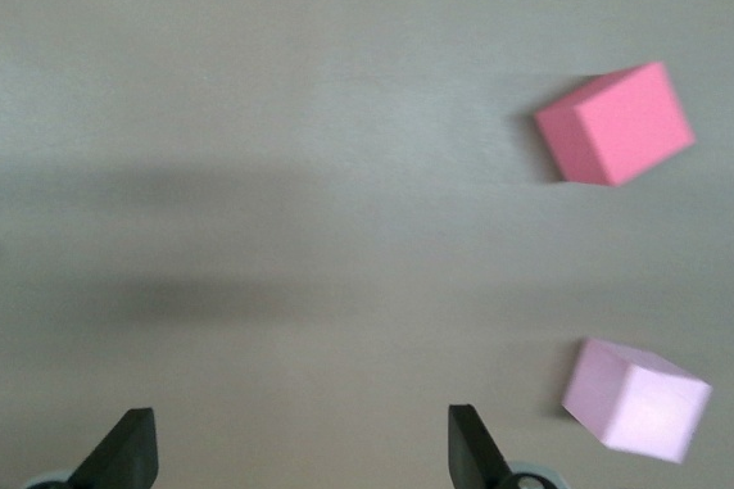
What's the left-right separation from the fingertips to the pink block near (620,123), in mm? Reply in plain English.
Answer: The lateral move that lines the hand up with the pink block near (620,123) is 195 millimeters right.
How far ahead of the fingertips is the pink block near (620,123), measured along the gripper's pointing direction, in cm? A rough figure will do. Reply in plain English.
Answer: The axial distance from the jaws to the pink block near (620,123) is 17 centimeters.
